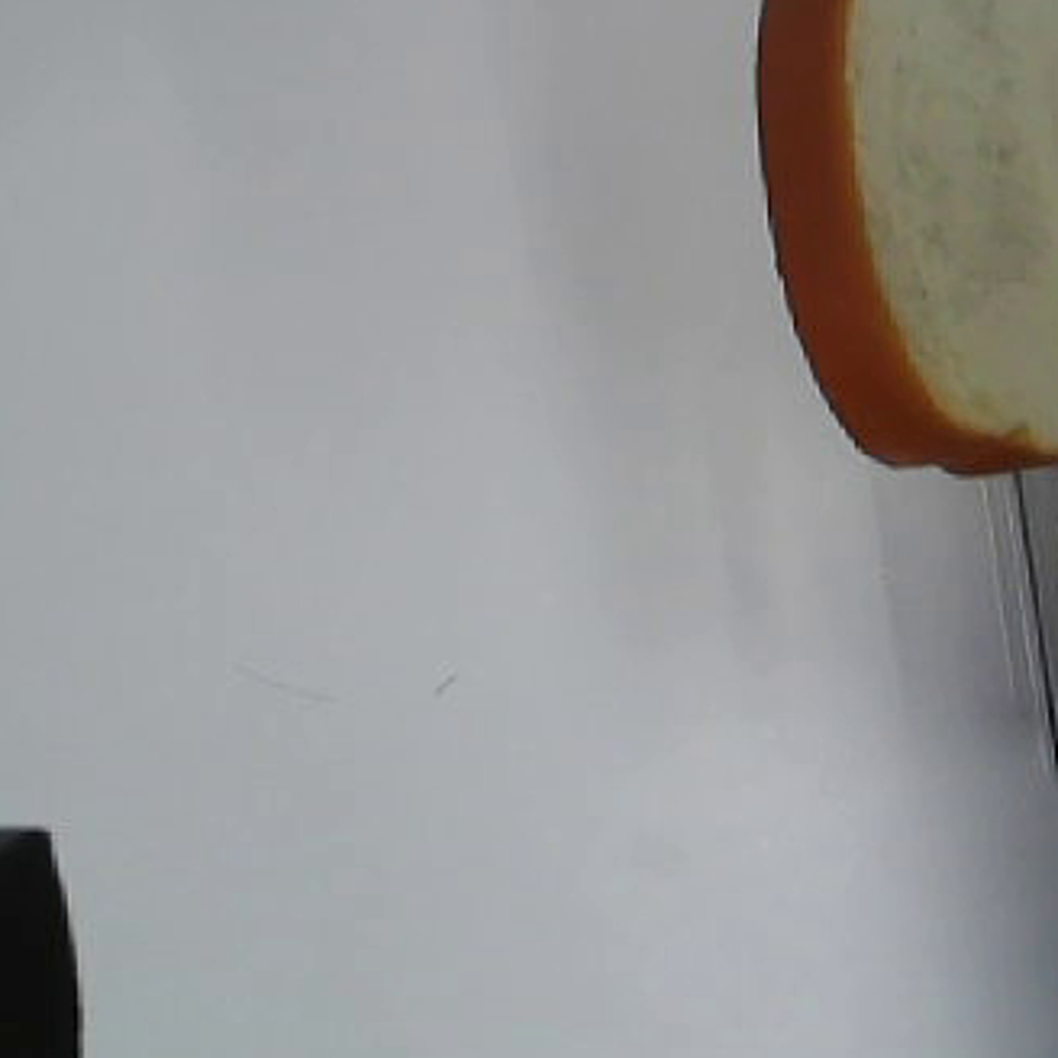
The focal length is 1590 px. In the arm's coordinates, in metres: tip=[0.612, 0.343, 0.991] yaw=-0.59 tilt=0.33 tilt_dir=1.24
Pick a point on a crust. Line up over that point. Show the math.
Crust: at (840, 311)
Where the gripper would land: (781, 597)
Error right in the image ≈ 0.011 m
Error up in the image ≈ 0.059 m
Image right, in the arm's axes = (cos(yaw), sin(yaw)) = (cos(-0.59), sin(-0.59)) = (0.831, -0.556)
Image up, in the arm's axes = (-sin(yaw), cos(yaw)) = (0.556, 0.831)
Move = error right · image right + error up · image up = 0.011 · (0.831, -0.556) + 0.059 · (0.556, 0.831) = (0.042, 0.043) m
Target = tip + move = (0.612, 0.343) + (0.042, 0.043) = (0.654, 0.386) m
Distance to move = √(0.042² + 0.043²) = 0.060 m
Lined up already (within 0.02 m)? 0.060 ≥ 0.02, so no
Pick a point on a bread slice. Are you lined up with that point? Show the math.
Bread slice: at (969, 133)
Where the gripper would land: (781, 597)
Error right in the image ≈ 0.033 m
Error up in the image ≈ 0.092 m
Image right, in the arm's axes = (cos(yaw), sin(yaw)) = (cos(-0.59), sin(-0.59)) = (0.831, -0.556)
Image up, in the arm's axes = (-sin(yaw), cos(yaw)) = (0.556, 0.831)
Move = error right · image right + error up · image up = 0.033 · (0.831, -0.556) + 0.092 · (0.556, 0.831) = (0.079, 0.058) m
Target = tip + move = (0.612, 0.343) + (0.079, 0.058) = (0.691, 0.401) m
Distance to move = √(0.079² + 0.058²) = 0.098 m
Lined up (within 0.02 m)? 0.098 ≥ 0.02, so no
